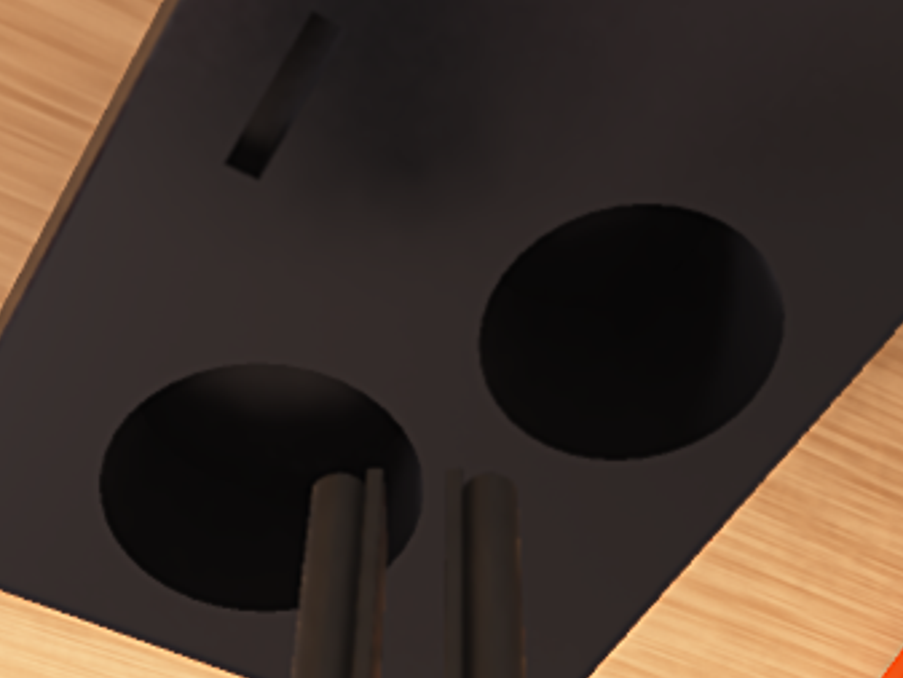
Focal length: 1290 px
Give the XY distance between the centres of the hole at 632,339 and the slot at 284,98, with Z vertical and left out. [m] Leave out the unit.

0.049

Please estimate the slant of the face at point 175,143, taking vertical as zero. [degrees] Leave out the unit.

90

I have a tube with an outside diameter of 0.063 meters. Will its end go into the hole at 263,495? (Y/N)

N

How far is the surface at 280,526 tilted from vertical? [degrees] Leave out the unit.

0

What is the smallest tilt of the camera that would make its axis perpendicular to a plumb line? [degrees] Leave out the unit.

56

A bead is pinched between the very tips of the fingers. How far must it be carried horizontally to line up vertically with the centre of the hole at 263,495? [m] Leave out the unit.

0.032

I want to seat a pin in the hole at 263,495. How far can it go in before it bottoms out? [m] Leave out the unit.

0.024

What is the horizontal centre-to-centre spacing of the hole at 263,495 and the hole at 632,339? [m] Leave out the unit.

0.049

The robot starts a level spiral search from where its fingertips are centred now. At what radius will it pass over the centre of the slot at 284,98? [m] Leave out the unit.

0.029

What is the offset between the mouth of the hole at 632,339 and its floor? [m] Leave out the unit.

0.035

